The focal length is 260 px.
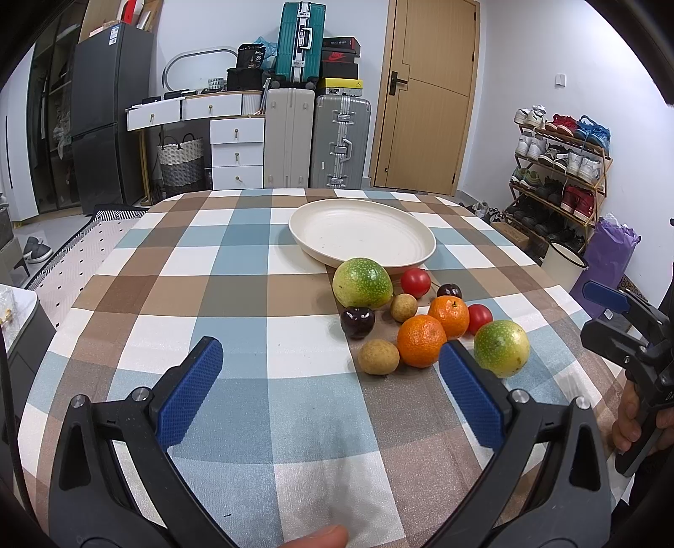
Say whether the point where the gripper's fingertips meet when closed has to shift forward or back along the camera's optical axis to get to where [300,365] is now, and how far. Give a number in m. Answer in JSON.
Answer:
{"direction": "forward", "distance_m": 0.053}

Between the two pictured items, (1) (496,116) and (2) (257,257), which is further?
(1) (496,116)

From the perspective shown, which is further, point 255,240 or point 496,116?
point 496,116

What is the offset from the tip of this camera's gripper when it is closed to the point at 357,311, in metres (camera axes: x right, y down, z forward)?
(0.022, 0.003, 0.073)

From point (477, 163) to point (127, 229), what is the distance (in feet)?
9.185

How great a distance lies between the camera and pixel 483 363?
16.7cm

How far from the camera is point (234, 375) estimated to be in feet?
0.550

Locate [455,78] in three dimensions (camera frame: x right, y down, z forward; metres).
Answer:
(1.111, -1.649, 1.659)

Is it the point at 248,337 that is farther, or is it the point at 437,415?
the point at 248,337

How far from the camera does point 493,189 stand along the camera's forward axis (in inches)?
72.13

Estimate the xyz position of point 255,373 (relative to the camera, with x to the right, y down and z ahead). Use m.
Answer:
(-0.055, 0.080, 0.172)

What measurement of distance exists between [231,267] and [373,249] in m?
0.178

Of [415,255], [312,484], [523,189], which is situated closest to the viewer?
[312,484]

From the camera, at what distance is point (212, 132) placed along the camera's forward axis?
1.319 metres

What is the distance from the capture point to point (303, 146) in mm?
1486

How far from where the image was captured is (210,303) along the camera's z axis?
22.7 centimetres

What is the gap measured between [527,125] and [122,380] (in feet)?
6.405

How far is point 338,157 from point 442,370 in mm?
1587

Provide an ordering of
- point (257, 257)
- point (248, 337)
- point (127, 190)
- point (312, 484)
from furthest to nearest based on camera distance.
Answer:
point (127, 190)
point (257, 257)
point (248, 337)
point (312, 484)

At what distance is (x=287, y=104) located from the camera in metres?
1.312

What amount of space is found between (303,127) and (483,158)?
1.619m

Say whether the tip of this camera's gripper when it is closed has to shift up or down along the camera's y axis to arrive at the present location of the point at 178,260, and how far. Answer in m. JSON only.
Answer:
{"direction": "up", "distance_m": 0.039}

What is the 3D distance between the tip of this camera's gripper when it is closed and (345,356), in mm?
75

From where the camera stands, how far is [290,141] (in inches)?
57.17

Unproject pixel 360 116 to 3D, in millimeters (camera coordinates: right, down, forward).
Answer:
(188, -895, 1391)

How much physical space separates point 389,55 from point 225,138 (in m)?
1.454

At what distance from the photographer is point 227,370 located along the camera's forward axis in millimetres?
169
